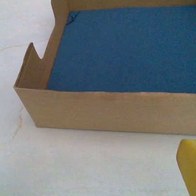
how far sideways is the cardboard tray at <125, 111> from the tool tip
No need to be exact. Spell it out.
Answer:
Right thirty-three millimetres
How far does the hand have to reach forward to get level with the cardboard tray at <125, 111>? No need to be exact. Spell it out.
Answer:
Forty-five millimetres
